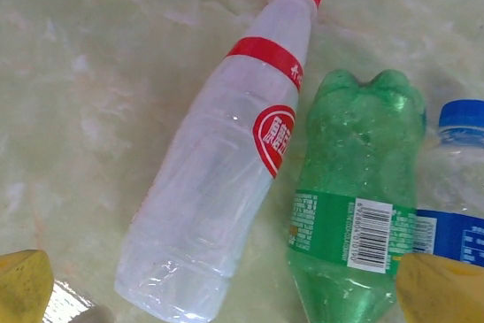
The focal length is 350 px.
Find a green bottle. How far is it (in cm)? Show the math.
Pixel: (352, 203)
Opposite edges: (293, 203), (416, 218)
Span in the image = sqrt((416 - 293)^2 + (218 - 203)^2) = 124 px
True span ≈ 5.9 cm
Depth = focal length * true span / span in the image = 350 * 5.9 / 124 = 16.7 cm
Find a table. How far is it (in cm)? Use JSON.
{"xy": [70, 104], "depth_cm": 20.9}
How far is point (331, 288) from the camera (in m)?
0.16
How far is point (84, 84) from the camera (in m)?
0.21
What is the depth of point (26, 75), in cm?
20.9
